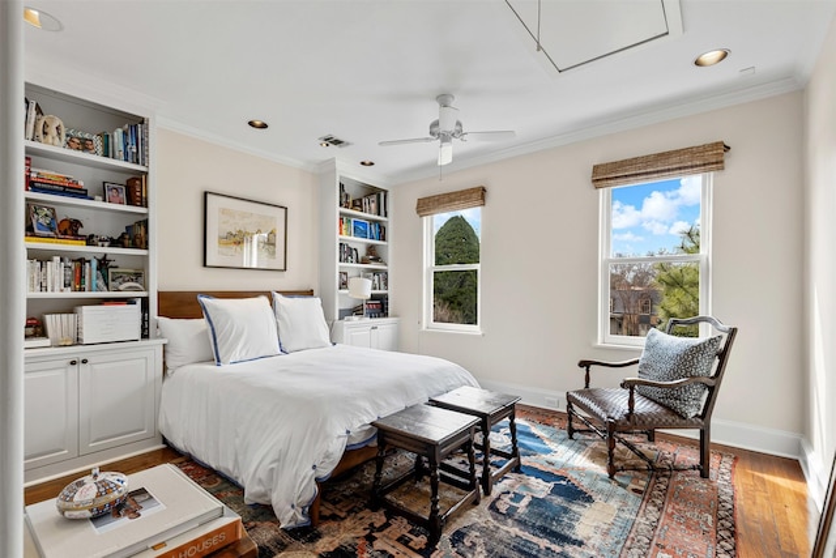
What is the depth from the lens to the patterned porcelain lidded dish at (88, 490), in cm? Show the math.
Edges: (60, 515), (126, 475)
True span across the view ≈ 21.0 cm
Span in pixels = √((126 − 60)² + (515 − 475)²) = 77 px
Focal length ≈ 400 px
Depth = focal length × true span / span in pixels = 400 × 21.0 / 77 = 109.1 cm
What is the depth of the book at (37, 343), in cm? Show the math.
Edges: (24, 344), (50, 341)
True span across the view ≈ 16.8 cm
Span in pixels = √((50 − 24)² + (344 − 341)²) = 26 px
Depth = focal length × true span / span in pixels = 400 × 16.8 / 26 = 258.5 cm
